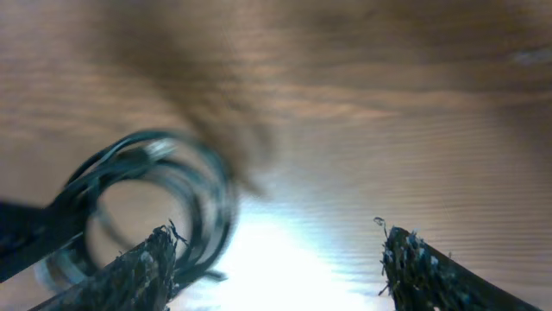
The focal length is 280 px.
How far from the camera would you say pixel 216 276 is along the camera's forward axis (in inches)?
11.30

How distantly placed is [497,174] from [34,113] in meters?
0.473

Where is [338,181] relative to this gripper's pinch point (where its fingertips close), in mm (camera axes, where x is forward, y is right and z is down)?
(175, 63, -8)

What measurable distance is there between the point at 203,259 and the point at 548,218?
1.067 feet

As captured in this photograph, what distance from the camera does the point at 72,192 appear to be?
0.147 m

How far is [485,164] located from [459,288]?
0.811 feet

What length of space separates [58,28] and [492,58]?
43.2cm

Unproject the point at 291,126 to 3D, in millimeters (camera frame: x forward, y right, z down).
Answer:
(273, 17, -27)

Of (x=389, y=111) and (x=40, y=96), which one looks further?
(x=40, y=96)

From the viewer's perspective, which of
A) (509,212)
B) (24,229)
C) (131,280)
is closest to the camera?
(131,280)

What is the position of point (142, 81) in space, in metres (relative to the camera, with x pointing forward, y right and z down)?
(0.288, -0.135, -0.075)

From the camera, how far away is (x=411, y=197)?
0.862ft

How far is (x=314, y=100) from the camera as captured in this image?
269 mm

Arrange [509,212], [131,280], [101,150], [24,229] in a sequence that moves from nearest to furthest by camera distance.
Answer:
1. [131,280]
2. [24,229]
3. [509,212]
4. [101,150]

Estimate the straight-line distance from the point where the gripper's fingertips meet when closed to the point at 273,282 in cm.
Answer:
20.9

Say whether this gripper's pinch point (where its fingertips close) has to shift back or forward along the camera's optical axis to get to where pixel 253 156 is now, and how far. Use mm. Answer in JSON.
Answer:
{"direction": "forward", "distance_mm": 183}

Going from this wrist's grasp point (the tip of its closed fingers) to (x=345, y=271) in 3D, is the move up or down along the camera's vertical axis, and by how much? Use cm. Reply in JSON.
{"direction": "down", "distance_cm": 8.0}

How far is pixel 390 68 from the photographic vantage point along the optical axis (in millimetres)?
261

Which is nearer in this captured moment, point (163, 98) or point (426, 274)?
point (426, 274)

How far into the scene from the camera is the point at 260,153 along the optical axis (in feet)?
0.909

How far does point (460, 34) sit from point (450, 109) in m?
0.068

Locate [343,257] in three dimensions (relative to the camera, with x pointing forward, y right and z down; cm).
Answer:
(27.2, 6.9, 10.0)

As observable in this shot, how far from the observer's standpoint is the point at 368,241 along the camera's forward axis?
0.269 m

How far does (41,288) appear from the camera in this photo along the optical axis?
12.19 inches

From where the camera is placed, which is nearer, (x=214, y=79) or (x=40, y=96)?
(x=214, y=79)

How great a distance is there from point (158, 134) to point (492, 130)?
321mm

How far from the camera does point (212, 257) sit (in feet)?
0.941
